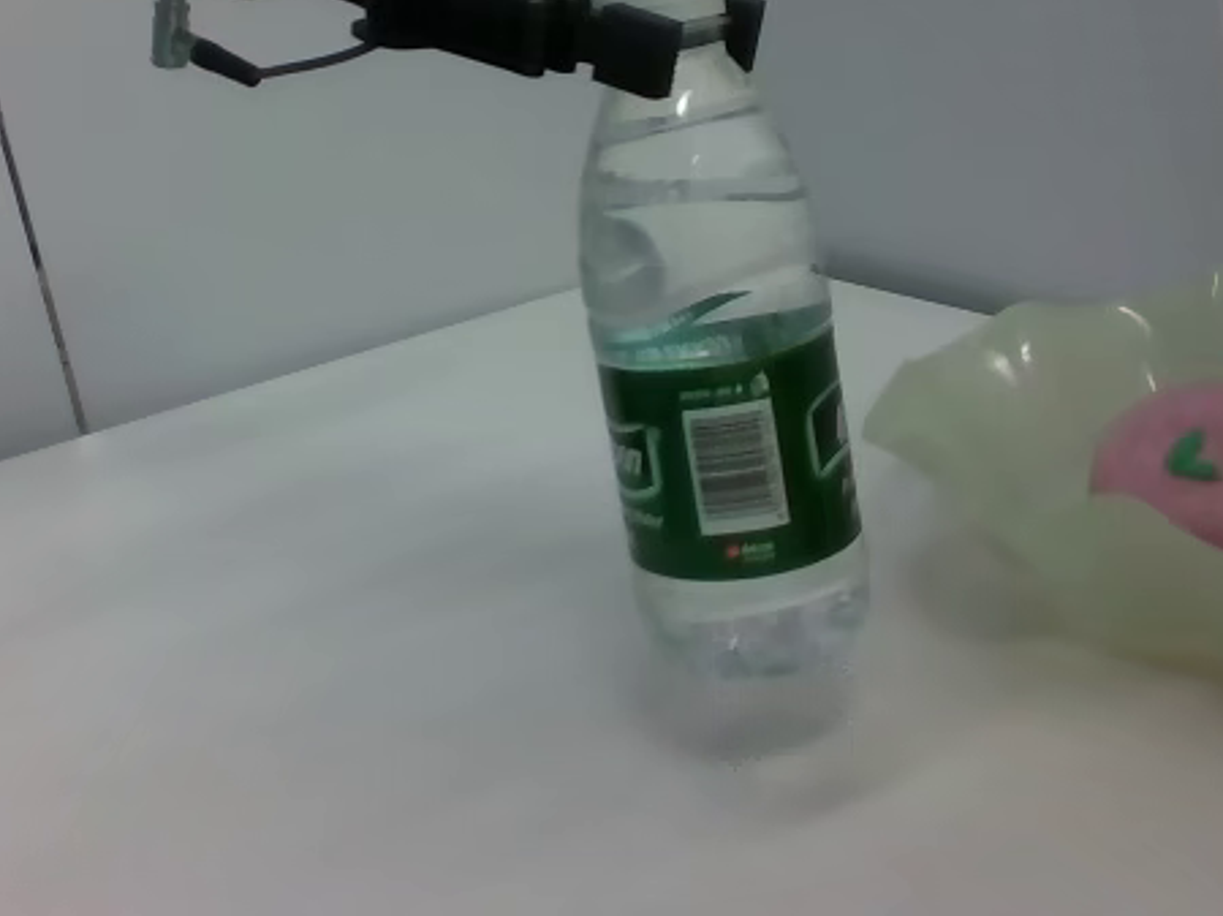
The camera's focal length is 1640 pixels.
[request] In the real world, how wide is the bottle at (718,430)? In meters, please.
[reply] about 0.057 meters
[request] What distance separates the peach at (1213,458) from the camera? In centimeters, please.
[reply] about 46.4 centimeters
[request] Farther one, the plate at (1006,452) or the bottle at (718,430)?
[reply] the plate
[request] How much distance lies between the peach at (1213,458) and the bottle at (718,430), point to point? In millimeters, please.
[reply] about 161 millimeters
